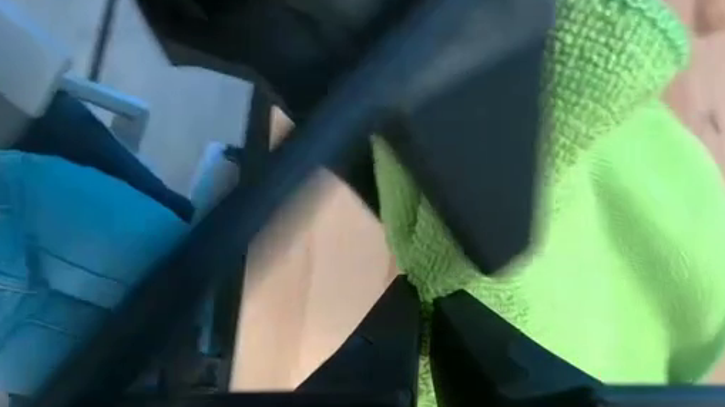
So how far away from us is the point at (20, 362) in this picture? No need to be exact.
The camera is 0.42 meters from the point at (20, 362).
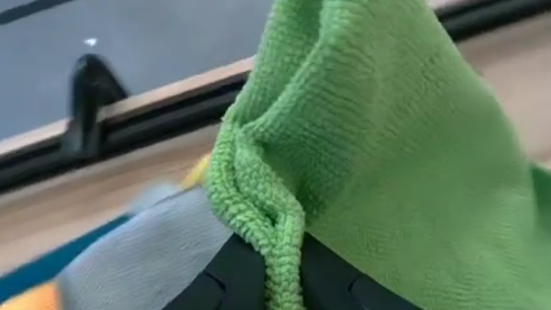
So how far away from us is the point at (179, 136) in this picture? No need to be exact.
The camera is 0.29 meters from the point at (179, 136).
